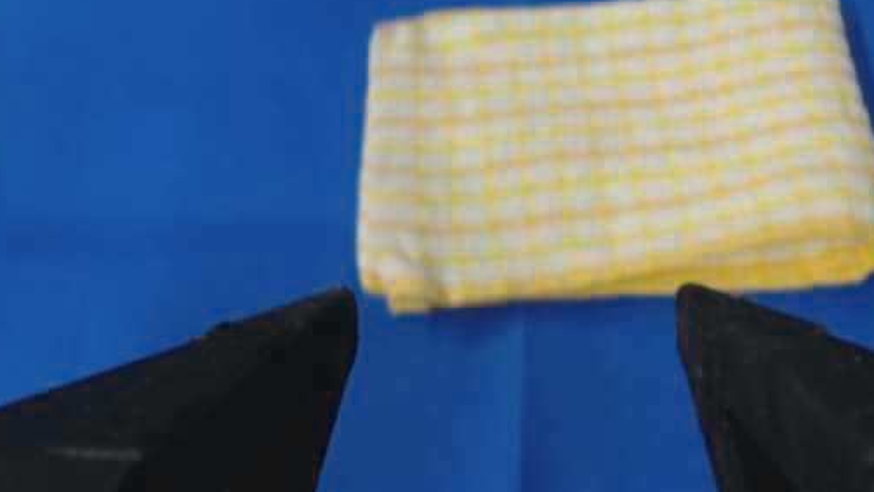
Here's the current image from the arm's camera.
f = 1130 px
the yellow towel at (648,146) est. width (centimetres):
18.4
